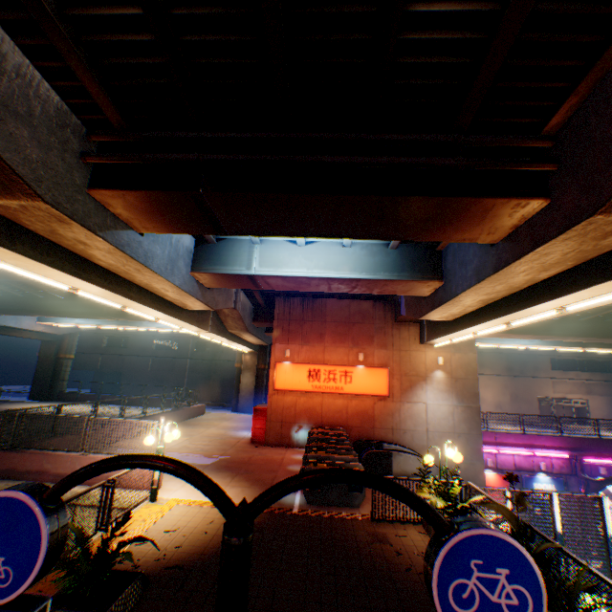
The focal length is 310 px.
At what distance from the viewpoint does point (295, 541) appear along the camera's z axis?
746 cm

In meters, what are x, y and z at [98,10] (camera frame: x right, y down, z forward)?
(-3.30, -4.70, 4.86)

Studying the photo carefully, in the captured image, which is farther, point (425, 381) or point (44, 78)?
point (425, 381)

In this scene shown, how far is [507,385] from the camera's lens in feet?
135

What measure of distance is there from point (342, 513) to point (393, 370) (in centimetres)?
1016

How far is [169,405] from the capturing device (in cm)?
3191

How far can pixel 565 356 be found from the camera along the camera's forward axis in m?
41.7

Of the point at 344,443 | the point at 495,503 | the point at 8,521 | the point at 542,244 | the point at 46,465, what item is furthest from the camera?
the point at 344,443

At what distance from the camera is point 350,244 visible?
1157 centimetres

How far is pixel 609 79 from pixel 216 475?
14.9 meters

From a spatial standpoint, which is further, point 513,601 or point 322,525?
point 322,525

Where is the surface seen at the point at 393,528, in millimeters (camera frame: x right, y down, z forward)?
(2406, 6113, 8414)

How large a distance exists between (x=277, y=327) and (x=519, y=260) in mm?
13944

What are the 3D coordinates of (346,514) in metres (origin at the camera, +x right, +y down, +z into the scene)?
(1.20, 6.18, 9.05)

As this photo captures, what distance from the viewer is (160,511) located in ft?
28.3

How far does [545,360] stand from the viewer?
41.7 metres

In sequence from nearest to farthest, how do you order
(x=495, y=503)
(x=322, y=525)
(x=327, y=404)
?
(x=495, y=503)
(x=322, y=525)
(x=327, y=404)

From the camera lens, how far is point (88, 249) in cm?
785

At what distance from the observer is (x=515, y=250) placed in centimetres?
711

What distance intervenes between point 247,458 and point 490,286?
41.3 feet

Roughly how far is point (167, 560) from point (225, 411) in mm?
25946

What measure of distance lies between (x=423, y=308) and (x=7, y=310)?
30.4 meters

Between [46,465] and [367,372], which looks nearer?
[46,465]
